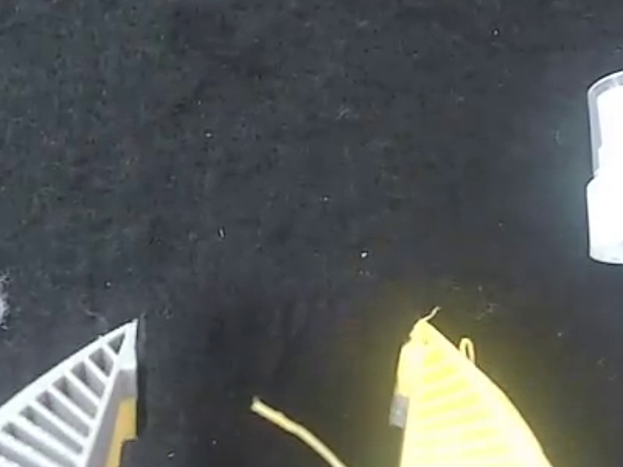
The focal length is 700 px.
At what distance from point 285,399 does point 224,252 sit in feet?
0.115

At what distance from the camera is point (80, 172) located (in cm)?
15.7

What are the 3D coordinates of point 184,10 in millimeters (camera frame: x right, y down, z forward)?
(-31, -55, 171)

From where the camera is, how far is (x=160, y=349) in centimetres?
15.1

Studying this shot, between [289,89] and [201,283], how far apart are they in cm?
5.2

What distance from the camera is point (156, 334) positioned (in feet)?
0.497

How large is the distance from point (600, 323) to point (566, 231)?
0.022m

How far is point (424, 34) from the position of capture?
0.181 meters

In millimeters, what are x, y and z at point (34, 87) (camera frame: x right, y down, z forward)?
(-64, -34, 159)

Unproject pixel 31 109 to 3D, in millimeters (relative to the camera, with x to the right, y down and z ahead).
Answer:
(-65, -29, 158)

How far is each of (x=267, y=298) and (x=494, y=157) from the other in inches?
2.55

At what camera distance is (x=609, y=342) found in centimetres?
17.0

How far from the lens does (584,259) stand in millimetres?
174

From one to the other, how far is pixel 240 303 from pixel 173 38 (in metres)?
0.066

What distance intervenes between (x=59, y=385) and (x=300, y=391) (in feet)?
0.202

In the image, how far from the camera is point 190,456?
14.7 centimetres

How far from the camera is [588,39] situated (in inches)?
7.45

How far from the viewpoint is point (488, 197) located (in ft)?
0.570
